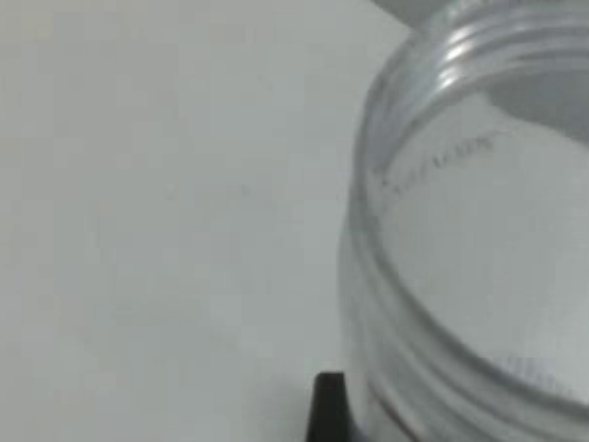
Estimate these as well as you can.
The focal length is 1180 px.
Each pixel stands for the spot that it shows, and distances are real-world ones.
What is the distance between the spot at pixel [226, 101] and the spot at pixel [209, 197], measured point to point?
around 0.086 metres
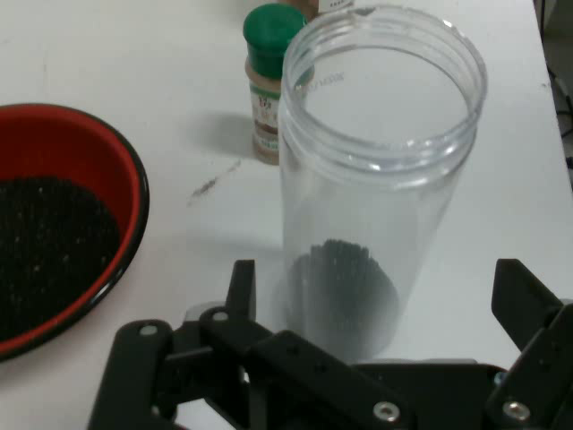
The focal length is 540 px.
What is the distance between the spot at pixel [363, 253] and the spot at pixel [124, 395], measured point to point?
around 0.110 metres
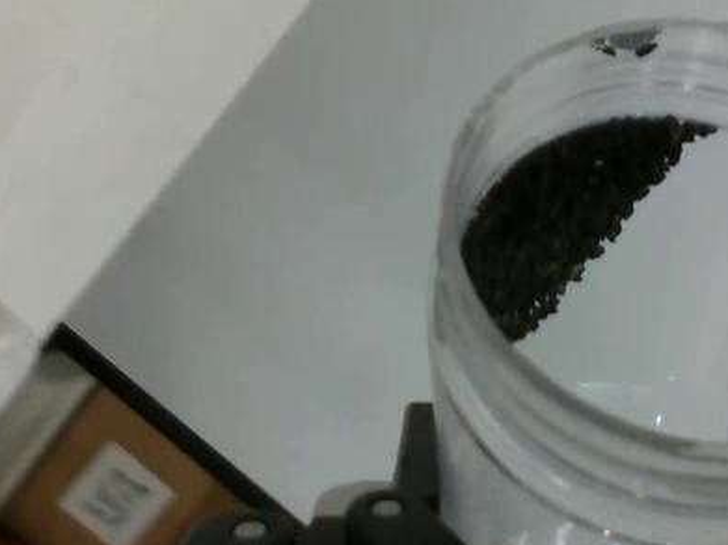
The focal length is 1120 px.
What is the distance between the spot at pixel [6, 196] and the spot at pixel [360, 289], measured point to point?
around 0.476 metres
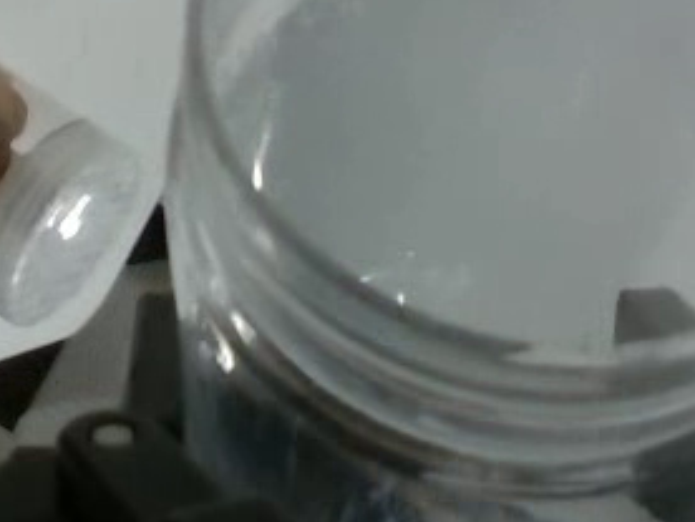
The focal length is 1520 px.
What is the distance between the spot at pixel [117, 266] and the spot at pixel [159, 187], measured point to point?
around 0.053 metres
